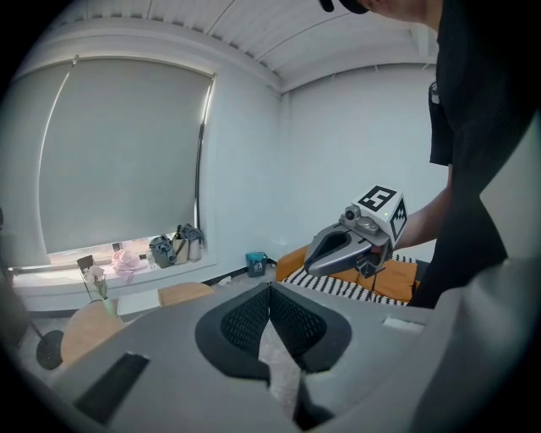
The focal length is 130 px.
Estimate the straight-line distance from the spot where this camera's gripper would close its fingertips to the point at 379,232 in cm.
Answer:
17.0

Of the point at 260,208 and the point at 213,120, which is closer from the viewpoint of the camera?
the point at 213,120

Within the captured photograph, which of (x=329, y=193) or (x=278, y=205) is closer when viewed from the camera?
(x=329, y=193)

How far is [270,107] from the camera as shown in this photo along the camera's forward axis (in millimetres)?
1542

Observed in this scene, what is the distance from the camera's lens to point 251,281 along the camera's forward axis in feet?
5.093

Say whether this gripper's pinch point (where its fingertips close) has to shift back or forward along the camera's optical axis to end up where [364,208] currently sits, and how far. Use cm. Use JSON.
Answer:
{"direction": "forward", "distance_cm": 7.1}

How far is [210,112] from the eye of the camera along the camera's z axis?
111.2cm

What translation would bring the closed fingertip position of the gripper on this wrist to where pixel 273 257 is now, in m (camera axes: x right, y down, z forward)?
(0.062, 0.590, 1.823)

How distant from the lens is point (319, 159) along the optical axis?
1.462 metres

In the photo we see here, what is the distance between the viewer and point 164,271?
3.190 feet

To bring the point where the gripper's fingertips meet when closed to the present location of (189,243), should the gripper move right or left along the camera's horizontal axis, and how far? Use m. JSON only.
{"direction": "left", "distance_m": 0.804}

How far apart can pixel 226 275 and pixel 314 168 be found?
1.747 meters

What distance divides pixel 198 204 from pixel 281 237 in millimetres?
1249

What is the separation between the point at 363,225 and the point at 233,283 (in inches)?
64.79

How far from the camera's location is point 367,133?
1046 millimetres

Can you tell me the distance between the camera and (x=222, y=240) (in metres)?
1.394

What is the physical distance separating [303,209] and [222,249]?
113.7 centimetres

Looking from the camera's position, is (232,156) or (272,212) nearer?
(232,156)

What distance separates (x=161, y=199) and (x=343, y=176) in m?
1.990

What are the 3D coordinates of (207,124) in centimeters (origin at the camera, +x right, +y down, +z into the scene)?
(-66.7, -99.6, 113.7)

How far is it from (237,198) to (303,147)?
3.596 ft

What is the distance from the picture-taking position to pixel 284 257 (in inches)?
45.72

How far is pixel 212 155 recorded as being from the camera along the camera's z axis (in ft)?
3.799

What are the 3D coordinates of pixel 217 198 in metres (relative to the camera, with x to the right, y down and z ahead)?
(-0.537, -0.188, 1.279)

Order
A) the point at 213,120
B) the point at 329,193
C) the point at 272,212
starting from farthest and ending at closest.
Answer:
the point at 272,212, the point at 329,193, the point at 213,120

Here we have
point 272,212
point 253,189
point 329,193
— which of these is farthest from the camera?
point 272,212

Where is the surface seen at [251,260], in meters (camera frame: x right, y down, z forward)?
(-0.223, 0.559, 1.571)
